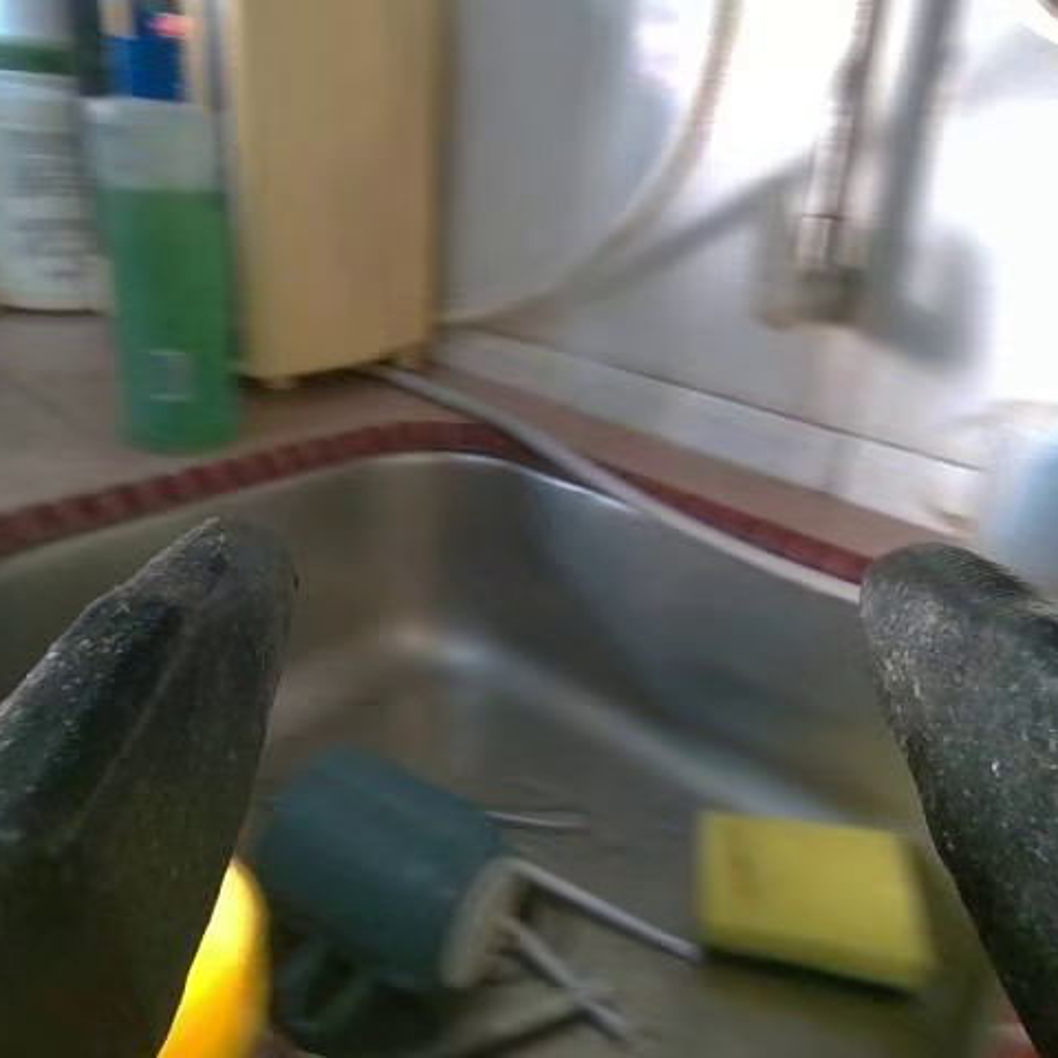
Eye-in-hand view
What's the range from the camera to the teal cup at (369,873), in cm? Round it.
It's about 35 cm away.
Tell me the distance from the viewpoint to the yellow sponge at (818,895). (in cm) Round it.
Estimated at 39 cm.
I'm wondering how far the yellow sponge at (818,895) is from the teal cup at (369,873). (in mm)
approx 197 mm
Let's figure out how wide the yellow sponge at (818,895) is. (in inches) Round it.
Best guess: 3 in.
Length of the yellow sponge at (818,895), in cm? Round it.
Somewhere around 10 cm.
